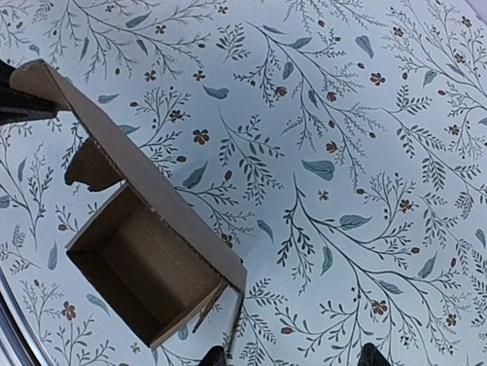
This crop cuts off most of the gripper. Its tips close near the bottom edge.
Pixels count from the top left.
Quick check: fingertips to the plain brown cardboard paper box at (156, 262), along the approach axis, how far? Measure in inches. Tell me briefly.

About 6.8in.

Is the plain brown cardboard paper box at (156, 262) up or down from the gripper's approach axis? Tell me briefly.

It's down in the gripper's frame.

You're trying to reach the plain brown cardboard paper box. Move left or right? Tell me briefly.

For the plain brown cardboard paper box, it's left.

